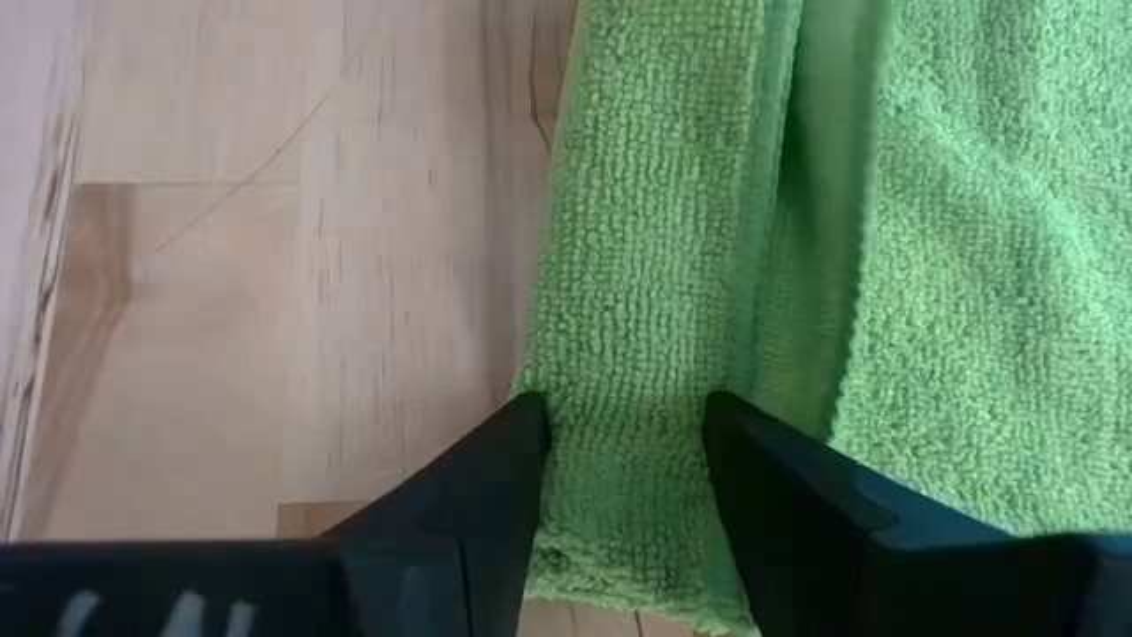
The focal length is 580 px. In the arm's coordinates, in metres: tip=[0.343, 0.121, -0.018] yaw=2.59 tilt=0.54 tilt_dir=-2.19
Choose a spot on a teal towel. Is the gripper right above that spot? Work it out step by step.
Teal towel: at (839, 236)
Going straight down, the gripper lands at: (631, 418)
Gap right in the picture ≈ 0.040 m
Gap up in the picture ≈ 0.035 m
Picture right, in the arm's axes = (cos(yaw), sin(yaw)) = (cos(2.59), sin(2.59)) = (-0.852, 0.524)
Picture up, in the arm's axes = (-sin(yaw), cos(yaw)) = (-0.524, -0.852)
Move = gap right × picture right + gap up × picture up = 0.040 × (-0.852, 0.524) + 0.035 × (-0.524, -0.852) = (-0.052, -0.009) m
New position = tip + move = (0.343, 0.121) + (-0.052, -0.009) = (0.291, 0.112) m
Distance to move = √((-0.052)² + (-0.009)²) = 0.053 m
Lined up (within 0.02 m)? 0.053 ≥ 0.02, so no
